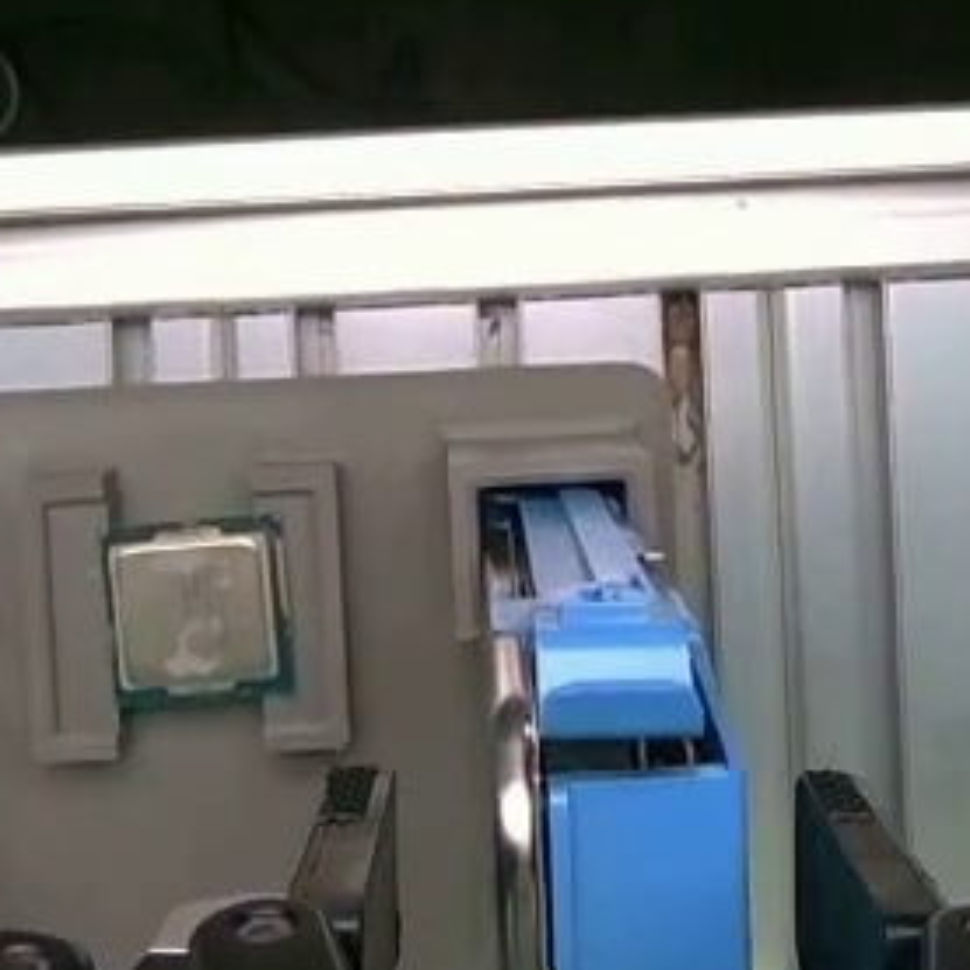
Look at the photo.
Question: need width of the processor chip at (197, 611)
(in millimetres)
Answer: 35 mm.

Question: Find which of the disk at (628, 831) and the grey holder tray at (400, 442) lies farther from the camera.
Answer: The grey holder tray.

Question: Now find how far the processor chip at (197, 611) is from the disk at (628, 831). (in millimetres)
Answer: 157 mm.

